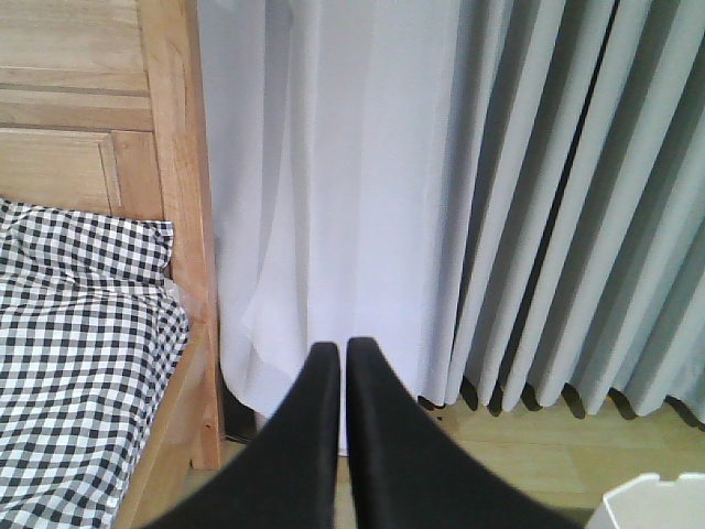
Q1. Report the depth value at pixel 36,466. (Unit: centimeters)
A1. Depth: 56.8 cm.

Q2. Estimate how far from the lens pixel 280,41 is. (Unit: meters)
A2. Approximately 0.886 m.

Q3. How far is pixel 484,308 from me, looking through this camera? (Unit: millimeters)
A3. 1254 mm from the camera.

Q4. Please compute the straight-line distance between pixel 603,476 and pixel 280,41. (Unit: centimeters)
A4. About 115.0 cm, straight-line.

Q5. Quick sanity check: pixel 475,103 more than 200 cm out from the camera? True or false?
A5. False.

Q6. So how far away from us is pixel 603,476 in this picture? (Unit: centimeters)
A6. Close to 123.8 cm.

